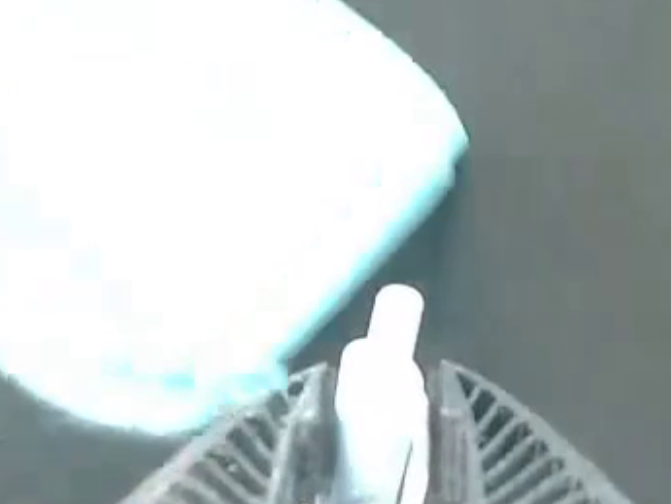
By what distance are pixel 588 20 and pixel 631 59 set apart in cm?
2.4

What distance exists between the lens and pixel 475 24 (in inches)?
14.01

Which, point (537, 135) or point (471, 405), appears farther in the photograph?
point (537, 135)

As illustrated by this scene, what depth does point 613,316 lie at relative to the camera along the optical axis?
0.31 meters

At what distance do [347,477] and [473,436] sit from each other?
2.4cm

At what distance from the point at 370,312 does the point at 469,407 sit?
7.62 inches

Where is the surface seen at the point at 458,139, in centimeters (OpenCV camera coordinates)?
(4.7, -4.3, 33.5)

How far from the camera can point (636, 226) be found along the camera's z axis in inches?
12.86

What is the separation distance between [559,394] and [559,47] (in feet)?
0.47

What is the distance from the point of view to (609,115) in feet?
1.13

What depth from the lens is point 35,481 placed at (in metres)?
0.29

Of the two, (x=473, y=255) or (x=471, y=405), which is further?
(x=473, y=255)

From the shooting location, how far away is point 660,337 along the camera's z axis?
31.1cm

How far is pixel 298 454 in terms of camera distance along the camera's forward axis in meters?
0.12

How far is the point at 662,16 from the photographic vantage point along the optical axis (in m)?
0.36

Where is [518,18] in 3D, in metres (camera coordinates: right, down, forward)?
(0.075, -0.096, 0.358)

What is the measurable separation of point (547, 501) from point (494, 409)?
2.0 cm

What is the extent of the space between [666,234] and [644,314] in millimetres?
34

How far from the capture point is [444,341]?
0.31m

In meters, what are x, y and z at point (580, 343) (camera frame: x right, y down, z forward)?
(0.088, 0.033, 0.310)
